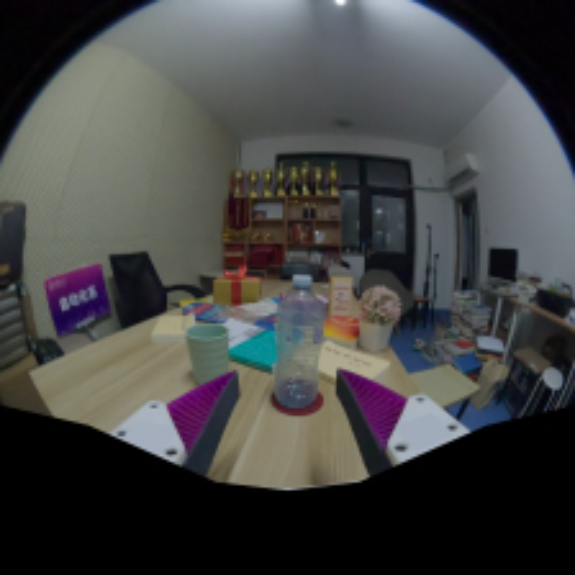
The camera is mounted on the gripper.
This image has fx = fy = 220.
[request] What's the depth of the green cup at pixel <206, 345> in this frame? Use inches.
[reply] 13.7
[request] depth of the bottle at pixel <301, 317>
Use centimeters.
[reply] 29.0
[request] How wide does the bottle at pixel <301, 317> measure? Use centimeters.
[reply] 6.1
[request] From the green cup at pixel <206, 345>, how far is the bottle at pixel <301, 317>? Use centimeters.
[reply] 17.5
